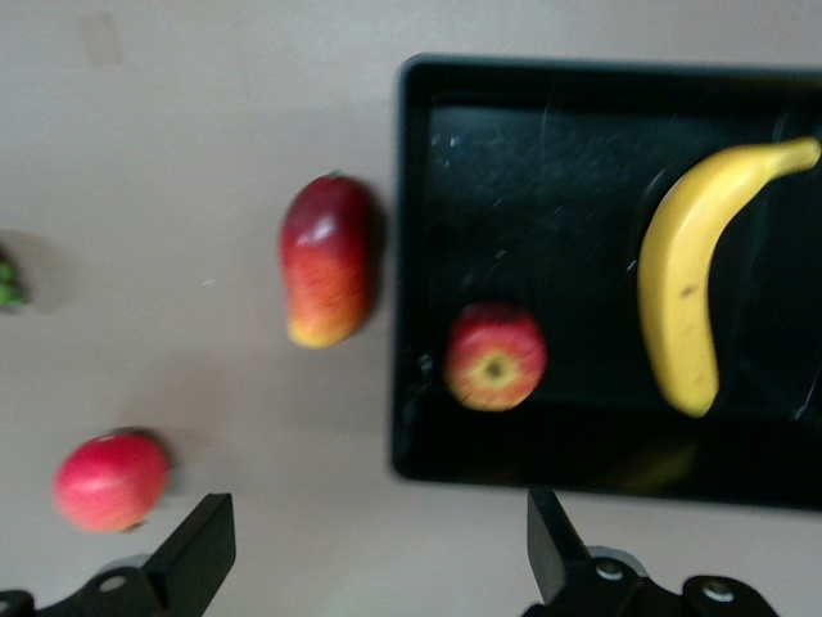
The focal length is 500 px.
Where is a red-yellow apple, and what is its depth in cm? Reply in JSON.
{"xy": [495, 354], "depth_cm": 31.7}
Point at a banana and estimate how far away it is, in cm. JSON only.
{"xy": [714, 189], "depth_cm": 30.0}
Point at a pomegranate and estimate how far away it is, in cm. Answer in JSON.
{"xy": [109, 482], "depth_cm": 38.6}
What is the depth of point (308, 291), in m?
0.321
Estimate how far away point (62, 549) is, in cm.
49.8
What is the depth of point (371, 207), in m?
0.352
